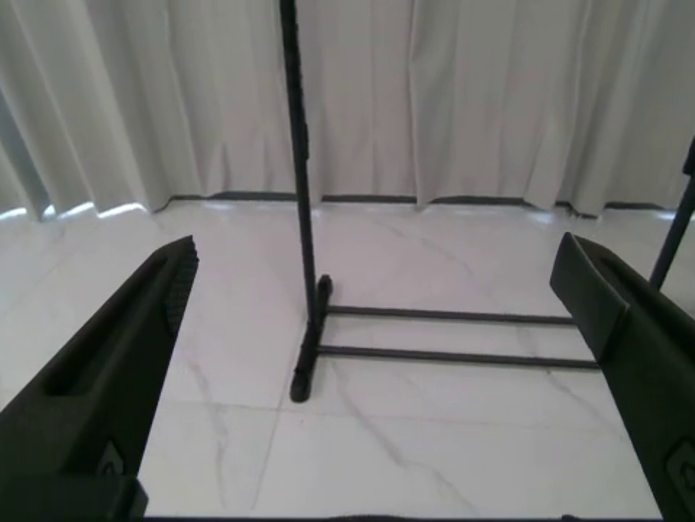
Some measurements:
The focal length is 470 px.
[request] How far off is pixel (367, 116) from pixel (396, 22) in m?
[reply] 0.30
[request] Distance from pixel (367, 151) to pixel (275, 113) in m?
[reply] 0.33
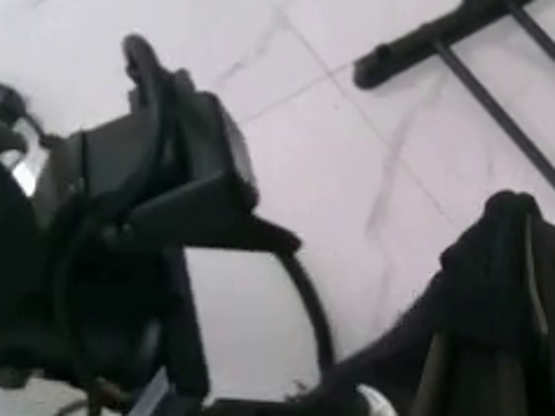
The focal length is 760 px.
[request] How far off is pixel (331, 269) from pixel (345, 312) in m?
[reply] 0.06
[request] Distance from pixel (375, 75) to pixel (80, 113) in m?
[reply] 0.42
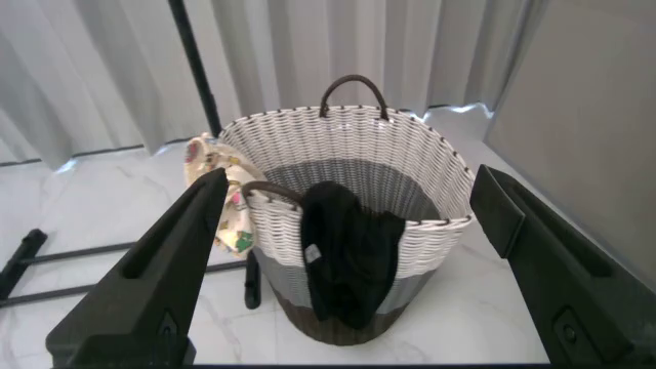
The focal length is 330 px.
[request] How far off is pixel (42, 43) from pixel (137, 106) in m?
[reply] 0.36
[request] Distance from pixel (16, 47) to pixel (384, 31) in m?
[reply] 1.36
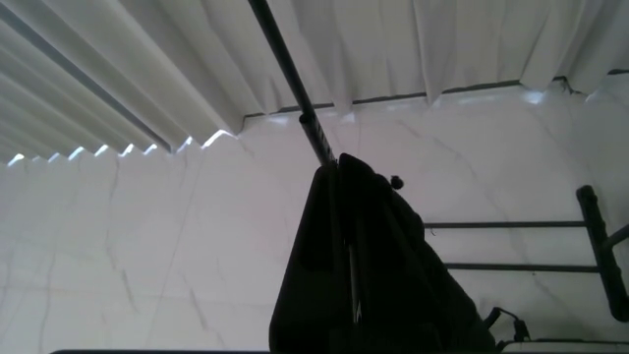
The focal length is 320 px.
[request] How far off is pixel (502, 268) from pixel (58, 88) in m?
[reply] 1.91
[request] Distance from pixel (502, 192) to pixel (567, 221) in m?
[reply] 0.21
